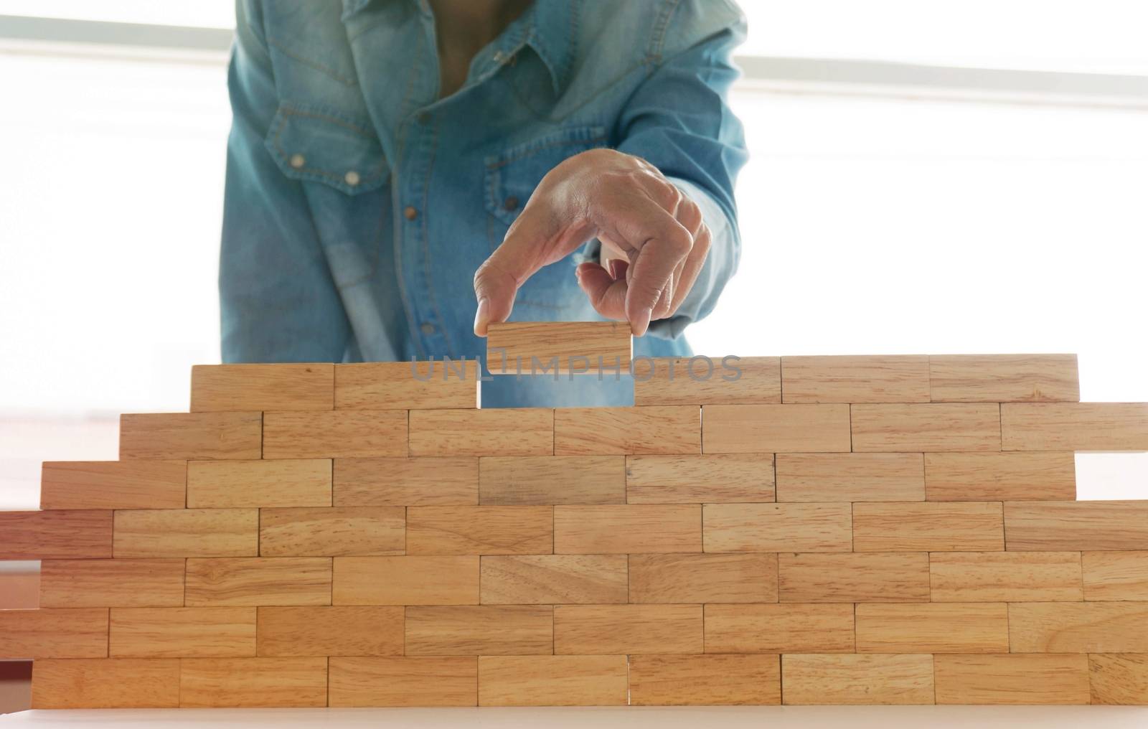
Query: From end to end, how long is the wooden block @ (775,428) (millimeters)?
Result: 74 mm
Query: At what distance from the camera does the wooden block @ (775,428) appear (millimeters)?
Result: 545 mm
